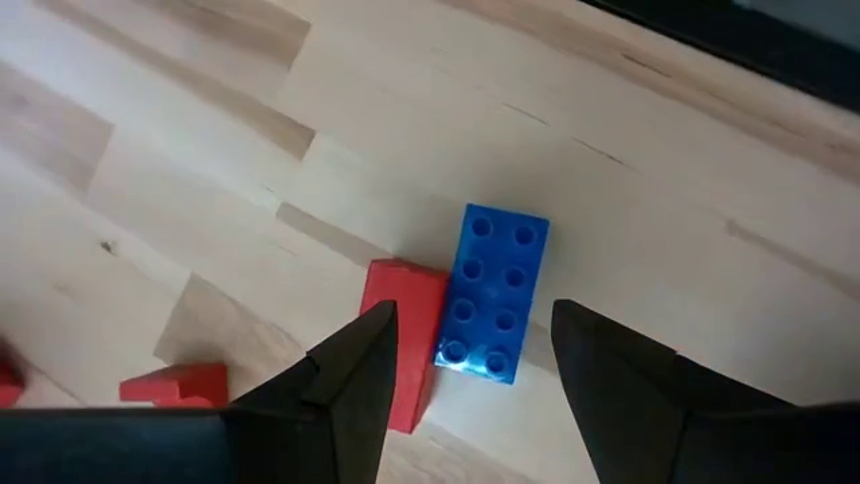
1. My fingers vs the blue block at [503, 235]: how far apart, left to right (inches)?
0.6 inches to the right
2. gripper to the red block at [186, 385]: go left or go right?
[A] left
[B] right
A
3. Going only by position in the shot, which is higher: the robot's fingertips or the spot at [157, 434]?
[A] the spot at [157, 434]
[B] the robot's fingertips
B
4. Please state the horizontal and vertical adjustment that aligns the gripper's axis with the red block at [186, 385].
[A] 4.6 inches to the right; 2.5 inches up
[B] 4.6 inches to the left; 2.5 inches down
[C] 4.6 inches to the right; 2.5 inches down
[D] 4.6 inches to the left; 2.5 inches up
B
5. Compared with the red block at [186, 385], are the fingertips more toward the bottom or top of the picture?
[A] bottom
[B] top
B
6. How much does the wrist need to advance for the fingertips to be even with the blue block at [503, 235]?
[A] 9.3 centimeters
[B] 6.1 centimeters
B
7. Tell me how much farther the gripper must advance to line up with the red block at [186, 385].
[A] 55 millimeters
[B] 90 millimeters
A
